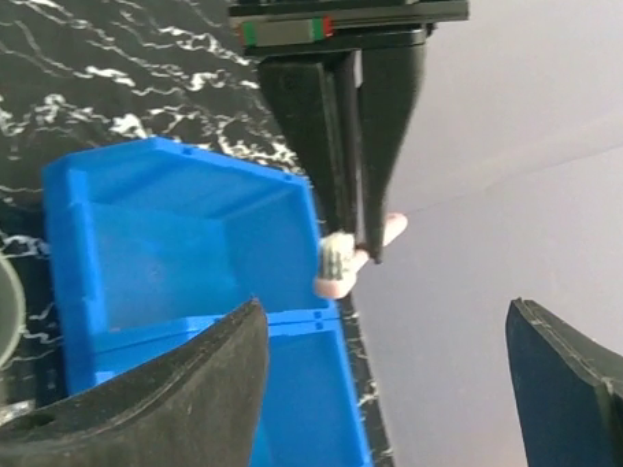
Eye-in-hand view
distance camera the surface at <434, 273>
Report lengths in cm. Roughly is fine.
81 centimetres
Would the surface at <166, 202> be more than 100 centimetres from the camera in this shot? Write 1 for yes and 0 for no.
0
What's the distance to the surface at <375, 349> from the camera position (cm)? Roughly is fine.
85 centimetres
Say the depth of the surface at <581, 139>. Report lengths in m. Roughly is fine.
0.71 metres
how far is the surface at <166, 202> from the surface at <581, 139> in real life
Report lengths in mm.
498 millimetres
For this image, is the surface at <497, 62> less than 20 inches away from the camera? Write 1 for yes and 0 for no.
0
